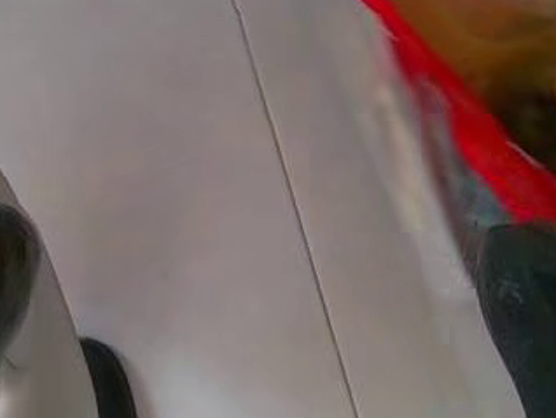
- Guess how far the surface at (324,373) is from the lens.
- 21.3 inches
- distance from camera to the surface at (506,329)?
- 4.0 inches
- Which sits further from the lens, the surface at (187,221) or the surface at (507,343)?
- the surface at (187,221)
